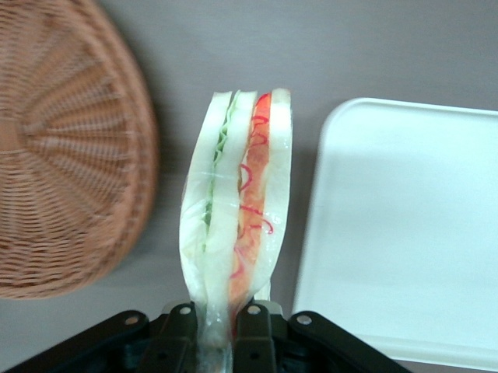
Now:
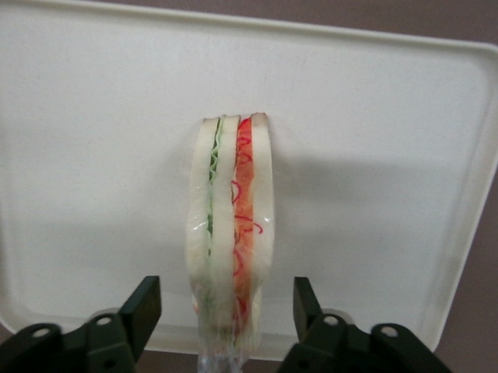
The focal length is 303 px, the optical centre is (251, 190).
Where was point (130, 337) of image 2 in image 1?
on the gripper
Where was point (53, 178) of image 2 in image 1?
[359, 226]
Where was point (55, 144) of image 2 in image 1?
[369, 201]
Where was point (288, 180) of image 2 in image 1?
out of view
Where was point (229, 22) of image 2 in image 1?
out of view
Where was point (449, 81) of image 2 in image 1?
out of view
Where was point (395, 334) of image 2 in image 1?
on the gripper
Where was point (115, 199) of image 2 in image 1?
[404, 243]
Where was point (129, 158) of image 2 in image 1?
[424, 213]
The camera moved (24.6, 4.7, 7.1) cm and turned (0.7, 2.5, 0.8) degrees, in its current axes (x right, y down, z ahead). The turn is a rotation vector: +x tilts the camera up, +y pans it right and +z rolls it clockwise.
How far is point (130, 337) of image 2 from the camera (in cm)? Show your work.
Same point in image 1: it moves with the camera, so can't triangulate
Depth by eye ≈ 11.6 cm
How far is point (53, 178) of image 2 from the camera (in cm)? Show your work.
Same point in image 1: (359, 226)
Lens distortion: small
Without the rotation = (359, 226) rotated by (-0.7, -2.5, -0.8) degrees = (345, 228)
Shift in x = 345 - 53 = 292 px
Pixels from centre = 345 - 251 = 94 px
Depth = (focal length · move right - pixels from centre · move ahead) / shift = (303 · 24.6 - 94 · 7.1) / 292 = (7453.8 - 667.4) / 292 = 6786.4 / 292 = 23.2 cm
